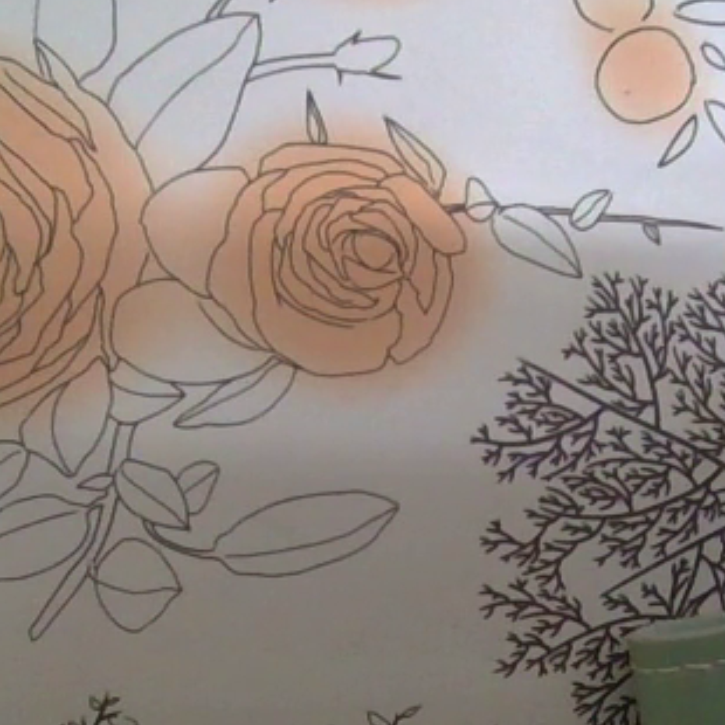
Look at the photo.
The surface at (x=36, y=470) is 0.0 cm above the table.
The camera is 10.1 cm above the table.
